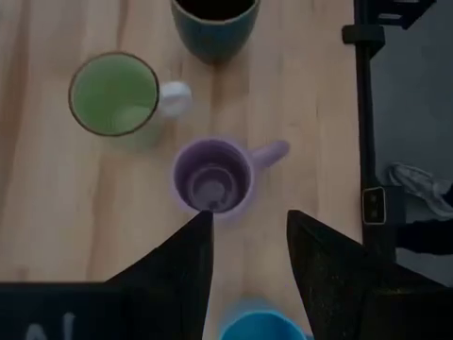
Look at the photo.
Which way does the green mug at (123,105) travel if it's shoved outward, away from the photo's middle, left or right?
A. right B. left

B.

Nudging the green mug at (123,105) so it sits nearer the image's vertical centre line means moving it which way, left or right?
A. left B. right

B.

